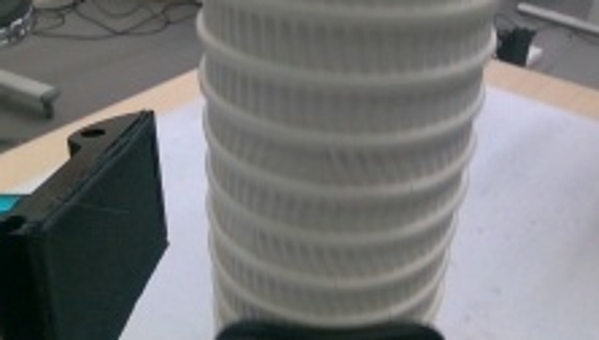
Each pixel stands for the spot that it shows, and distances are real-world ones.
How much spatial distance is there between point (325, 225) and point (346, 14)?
0.181 ft

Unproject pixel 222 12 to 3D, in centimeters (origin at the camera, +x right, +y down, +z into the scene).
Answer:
(-1.7, -3.6, 13.3)

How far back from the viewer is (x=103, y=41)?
7.229ft

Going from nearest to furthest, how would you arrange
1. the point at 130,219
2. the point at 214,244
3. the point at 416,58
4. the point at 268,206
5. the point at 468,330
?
the point at 130,219
the point at 416,58
the point at 268,206
the point at 214,244
the point at 468,330

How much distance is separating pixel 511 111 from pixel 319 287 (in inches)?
18.09

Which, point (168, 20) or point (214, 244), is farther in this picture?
point (168, 20)

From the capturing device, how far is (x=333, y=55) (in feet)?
0.40

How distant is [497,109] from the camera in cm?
56.3

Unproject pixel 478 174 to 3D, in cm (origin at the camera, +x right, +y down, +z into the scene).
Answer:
(14.5, 0.3, 46.6)

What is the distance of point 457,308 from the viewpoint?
1.131 ft

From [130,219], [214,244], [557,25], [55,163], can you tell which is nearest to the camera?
[130,219]

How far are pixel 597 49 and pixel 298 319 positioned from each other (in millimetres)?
2600

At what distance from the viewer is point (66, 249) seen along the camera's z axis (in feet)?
0.24

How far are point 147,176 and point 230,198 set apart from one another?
0.06m

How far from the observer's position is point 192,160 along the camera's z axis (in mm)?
469

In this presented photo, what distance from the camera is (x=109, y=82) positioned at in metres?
1.92

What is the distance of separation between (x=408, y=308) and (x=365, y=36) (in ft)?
0.28

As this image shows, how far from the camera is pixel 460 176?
16.2 cm

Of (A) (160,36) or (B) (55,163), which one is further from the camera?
(A) (160,36)

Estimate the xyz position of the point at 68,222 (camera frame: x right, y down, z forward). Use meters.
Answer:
(-0.028, 0.006, 0.074)

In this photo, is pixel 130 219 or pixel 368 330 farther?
pixel 368 330

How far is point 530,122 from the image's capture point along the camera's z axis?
540 millimetres

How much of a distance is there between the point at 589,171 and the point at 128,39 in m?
2.03
